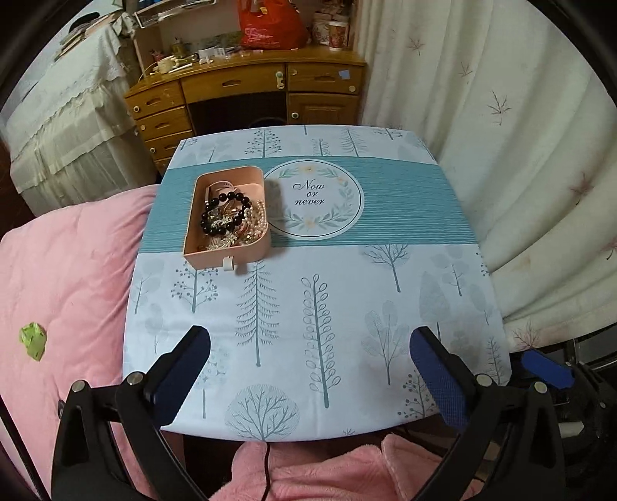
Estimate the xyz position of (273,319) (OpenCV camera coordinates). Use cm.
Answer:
(-4.8, 8.1, 32.5)

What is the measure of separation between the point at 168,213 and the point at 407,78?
774mm

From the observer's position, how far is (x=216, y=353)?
0.299 metres

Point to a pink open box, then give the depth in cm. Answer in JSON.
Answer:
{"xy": [228, 253], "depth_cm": 32.9}

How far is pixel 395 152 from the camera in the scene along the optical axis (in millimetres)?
507

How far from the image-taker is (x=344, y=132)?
1.754 feet

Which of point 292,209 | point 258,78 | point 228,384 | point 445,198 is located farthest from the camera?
point 258,78

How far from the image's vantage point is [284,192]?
43.1 centimetres

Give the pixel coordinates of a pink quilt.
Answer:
(66, 289)

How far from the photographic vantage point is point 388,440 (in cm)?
19.9

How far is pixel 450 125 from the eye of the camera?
447mm

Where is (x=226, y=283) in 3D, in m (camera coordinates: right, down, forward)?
(-0.124, 0.034, 0.346)

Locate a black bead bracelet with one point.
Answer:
(224, 214)

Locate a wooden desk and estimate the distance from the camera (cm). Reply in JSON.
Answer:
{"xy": [246, 89], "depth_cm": 84.2}

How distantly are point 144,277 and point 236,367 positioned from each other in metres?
0.228

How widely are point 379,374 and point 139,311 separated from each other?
38.8 cm

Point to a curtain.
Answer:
(521, 135)

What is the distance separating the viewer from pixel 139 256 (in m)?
0.364

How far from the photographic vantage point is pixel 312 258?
0.370m

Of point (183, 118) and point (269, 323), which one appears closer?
point (269, 323)

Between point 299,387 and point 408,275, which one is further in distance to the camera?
point 408,275

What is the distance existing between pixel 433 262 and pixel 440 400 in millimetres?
349
